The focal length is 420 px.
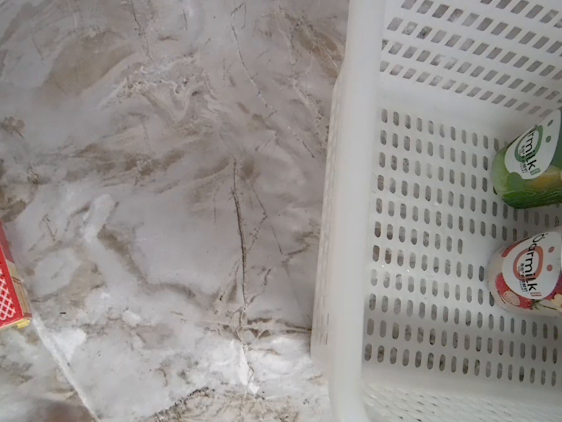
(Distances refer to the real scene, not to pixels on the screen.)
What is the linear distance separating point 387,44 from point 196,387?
0.748ft

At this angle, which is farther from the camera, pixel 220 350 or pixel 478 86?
pixel 478 86

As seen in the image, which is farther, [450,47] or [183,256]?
[450,47]

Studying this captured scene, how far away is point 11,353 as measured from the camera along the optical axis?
0.21 metres

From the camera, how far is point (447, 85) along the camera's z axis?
32.8 centimetres

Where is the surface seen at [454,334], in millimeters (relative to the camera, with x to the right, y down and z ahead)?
(118, 84, 315)

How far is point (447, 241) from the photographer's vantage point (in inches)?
12.94

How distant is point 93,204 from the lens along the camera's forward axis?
0.25m

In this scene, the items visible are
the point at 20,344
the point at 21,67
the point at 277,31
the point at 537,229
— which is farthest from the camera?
the point at 537,229

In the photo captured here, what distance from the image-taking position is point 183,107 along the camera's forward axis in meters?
0.28

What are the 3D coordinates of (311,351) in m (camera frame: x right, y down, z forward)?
(0.018, 0.084, 0.264)

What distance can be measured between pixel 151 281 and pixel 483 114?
0.26m

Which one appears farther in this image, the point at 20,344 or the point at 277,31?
the point at 277,31

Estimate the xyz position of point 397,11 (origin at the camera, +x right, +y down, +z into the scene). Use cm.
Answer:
(6.1, -10.2, 27.7)

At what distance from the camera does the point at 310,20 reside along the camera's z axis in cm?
33.6

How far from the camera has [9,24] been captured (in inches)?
10.00

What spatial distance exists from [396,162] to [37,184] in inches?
9.47

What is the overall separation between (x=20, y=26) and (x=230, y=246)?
0.18m

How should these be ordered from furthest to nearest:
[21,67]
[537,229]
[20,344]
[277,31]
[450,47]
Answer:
[537,229], [277,31], [450,47], [21,67], [20,344]

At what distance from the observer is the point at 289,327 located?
0.27 m

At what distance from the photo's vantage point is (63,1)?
270 millimetres

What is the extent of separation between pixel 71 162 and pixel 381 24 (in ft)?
0.59

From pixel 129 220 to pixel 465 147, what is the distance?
0.817 ft
